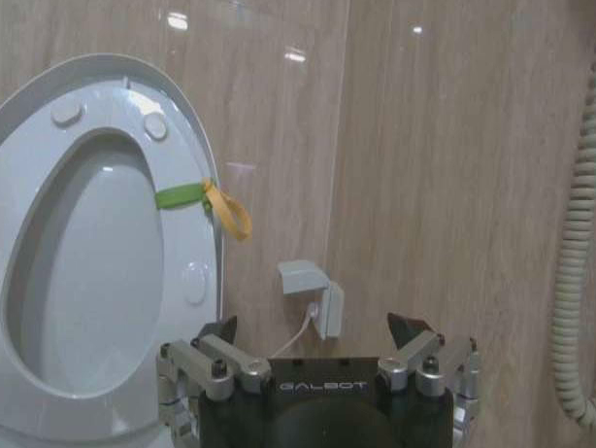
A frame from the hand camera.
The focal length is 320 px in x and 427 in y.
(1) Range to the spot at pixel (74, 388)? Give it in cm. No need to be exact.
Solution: The z-distance from the camera to the spot at pixel (74, 388) is 47 cm.
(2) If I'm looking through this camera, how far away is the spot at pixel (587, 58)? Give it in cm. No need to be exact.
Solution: The estimated depth of the spot at pixel (587, 58) from the camera is 27 cm.
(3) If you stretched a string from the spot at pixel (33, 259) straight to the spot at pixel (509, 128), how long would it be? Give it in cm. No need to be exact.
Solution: The spot at pixel (33, 259) and the spot at pixel (509, 128) are 66 cm apart.
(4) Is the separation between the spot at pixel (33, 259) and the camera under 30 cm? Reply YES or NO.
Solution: NO
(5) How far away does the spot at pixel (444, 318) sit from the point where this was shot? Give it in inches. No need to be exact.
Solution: The depth of the spot at pixel (444, 318) is 17 in.
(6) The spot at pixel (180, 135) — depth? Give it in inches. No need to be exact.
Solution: Seen from the camera, the spot at pixel (180, 135) lies at a depth of 21 in.
